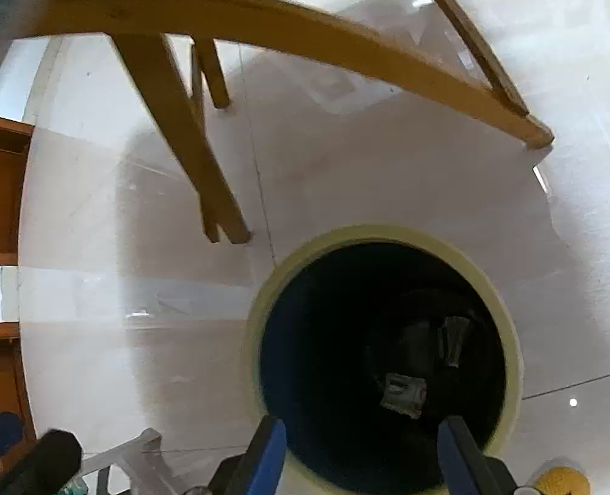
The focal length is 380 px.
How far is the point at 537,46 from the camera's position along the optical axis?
449 millimetres

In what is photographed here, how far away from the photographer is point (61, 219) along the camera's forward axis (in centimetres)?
110.0

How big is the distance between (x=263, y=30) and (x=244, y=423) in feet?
1.948

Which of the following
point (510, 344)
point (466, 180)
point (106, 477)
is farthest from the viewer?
point (106, 477)

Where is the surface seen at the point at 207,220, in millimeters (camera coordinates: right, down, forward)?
(-123, -37, 464)

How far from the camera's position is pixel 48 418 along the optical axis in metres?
1.037

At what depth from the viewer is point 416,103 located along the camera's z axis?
1.751ft

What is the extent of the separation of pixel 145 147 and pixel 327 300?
0.740 m

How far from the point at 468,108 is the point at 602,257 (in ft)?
0.855

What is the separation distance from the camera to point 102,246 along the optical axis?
2.978ft

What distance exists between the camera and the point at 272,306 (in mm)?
305

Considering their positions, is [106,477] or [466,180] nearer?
[466,180]

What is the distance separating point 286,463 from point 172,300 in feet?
1.694

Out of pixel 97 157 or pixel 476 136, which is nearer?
pixel 476 136

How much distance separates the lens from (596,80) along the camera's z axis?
15.61 inches

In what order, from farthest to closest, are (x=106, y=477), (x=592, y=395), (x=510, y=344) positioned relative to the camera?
(x=106, y=477)
(x=592, y=395)
(x=510, y=344)

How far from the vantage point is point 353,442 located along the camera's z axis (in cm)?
36.0

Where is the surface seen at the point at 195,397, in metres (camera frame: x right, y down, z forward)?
(-0.221, 0.279, 0.662)

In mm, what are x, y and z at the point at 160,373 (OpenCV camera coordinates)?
(-313, 250, 717)

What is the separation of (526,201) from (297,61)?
0.492 metres

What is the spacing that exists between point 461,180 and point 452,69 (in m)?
0.213

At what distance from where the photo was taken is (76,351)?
36.16 inches

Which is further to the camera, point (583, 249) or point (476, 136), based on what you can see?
point (476, 136)
